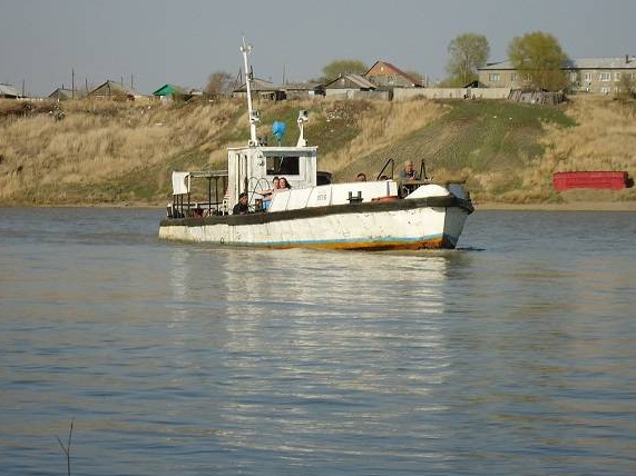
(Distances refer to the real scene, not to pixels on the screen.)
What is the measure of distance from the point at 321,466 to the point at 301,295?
1513 centimetres

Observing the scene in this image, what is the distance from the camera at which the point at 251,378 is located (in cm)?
1596

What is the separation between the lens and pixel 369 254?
3689cm

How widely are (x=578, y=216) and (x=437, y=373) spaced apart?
200 feet

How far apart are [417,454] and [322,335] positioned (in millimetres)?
8250

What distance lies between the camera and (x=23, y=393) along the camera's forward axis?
1492 centimetres

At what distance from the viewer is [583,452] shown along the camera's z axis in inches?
474

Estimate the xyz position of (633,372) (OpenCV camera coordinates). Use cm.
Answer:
(385, 164, 1680)

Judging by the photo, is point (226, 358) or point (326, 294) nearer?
point (226, 358)

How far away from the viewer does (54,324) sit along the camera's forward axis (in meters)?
21.7

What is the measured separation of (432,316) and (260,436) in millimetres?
10704

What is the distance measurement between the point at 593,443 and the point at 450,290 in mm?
15333

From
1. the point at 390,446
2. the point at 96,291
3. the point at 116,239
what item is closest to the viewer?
the point at 390,446

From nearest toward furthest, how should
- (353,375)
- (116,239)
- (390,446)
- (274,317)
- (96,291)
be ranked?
1. (390,446)
2. (353,375)
3. (274,317)
4. (96,291)
5. (116,239)

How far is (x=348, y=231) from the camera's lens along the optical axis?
3718 cm

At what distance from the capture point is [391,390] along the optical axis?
15126 millimetres

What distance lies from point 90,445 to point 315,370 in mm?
4828

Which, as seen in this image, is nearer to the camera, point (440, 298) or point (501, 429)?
point (501, 429)

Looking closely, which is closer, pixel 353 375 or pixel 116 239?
pixel 353 375

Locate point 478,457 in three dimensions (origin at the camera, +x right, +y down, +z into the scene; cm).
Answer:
(138, 189, 1181)

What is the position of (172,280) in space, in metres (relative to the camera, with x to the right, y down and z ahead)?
(-3.27, 0.96, 30.75)

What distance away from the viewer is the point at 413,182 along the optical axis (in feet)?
121

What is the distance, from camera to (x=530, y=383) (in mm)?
15781
